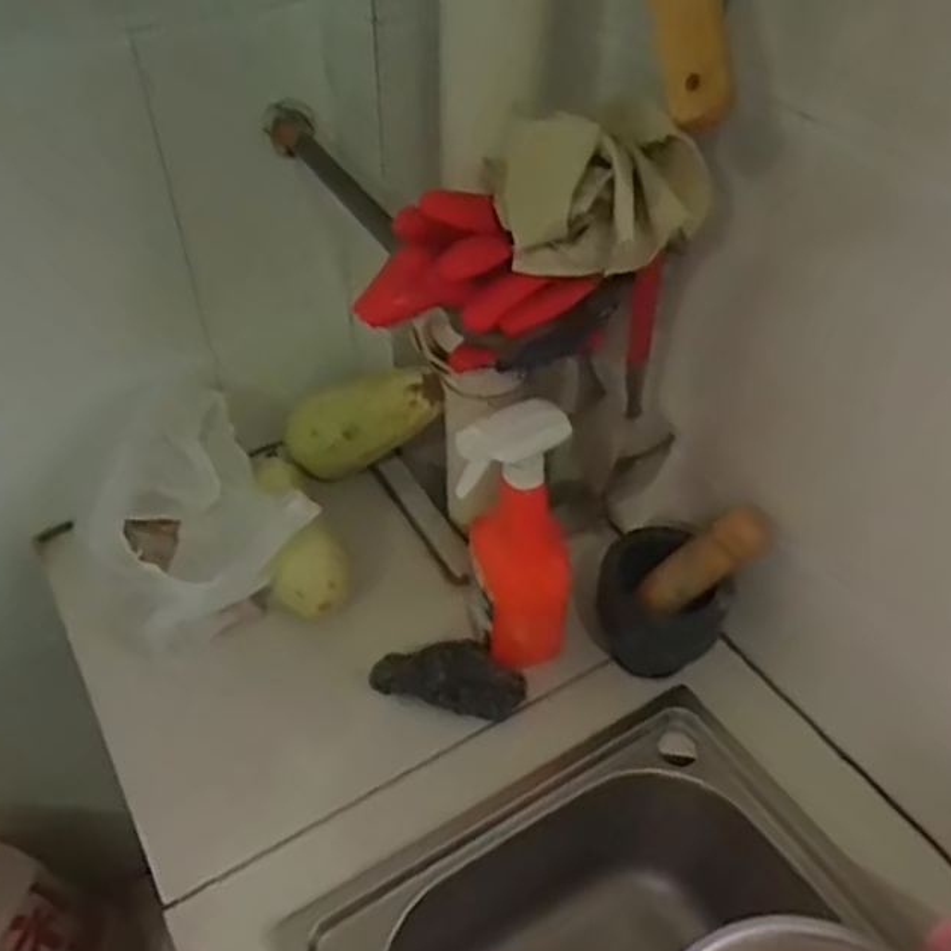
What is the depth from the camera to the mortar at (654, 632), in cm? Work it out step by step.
Opposite edges: (660, 525), (660, 678)
Actual size across the line of sight ≈ 13.3 cm
Apparent size = 678 − 525 = 153 px
Focal length ≈ 890 px
Depth = focal length × actual size / apparent size = 890 × 13.3 / 153 = 77.4 cm
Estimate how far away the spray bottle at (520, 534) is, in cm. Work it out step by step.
Opposite edges: (518, 401), (517, 669)
Actual size across the line of sight ≈ 22.0 cm
Apparent size = √((518 − 517)² + (669 − 401)²) = 268 px
Depth = focal length × actual size / apparent size = 890 × 22.0 / 268 = 73.1 cm
